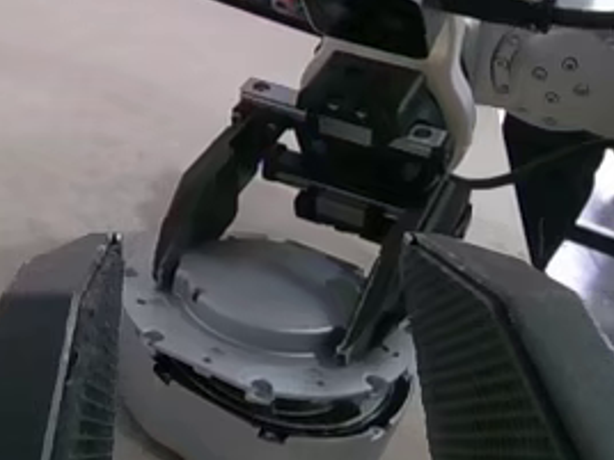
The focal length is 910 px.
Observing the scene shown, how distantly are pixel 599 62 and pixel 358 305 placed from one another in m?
0.131

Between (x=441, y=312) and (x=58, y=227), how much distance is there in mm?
272

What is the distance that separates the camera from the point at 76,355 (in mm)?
74

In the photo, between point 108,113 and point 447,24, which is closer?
point 447,24

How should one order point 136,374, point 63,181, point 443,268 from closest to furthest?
point 443,268
point 136,374
point 63,181

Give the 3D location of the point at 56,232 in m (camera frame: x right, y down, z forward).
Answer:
(-0.097, 0.001, 0.343)

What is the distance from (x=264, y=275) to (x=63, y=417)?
230 millimetres

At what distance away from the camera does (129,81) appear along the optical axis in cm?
49.1

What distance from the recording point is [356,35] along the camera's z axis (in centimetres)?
29.6

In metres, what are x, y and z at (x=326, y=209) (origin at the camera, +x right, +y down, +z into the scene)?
(0.007, -0.008, 0.332)

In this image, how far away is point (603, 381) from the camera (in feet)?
0.239

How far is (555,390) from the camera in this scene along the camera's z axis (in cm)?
7.2

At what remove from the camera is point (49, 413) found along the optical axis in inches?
2.61

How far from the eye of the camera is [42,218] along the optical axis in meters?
0.347

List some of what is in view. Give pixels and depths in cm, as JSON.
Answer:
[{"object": "motor housing", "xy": [255, 435], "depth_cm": 24.9}]

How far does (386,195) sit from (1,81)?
22.0cm

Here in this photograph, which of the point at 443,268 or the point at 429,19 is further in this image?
the point at 429,19

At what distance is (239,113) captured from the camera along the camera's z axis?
0.325 meters
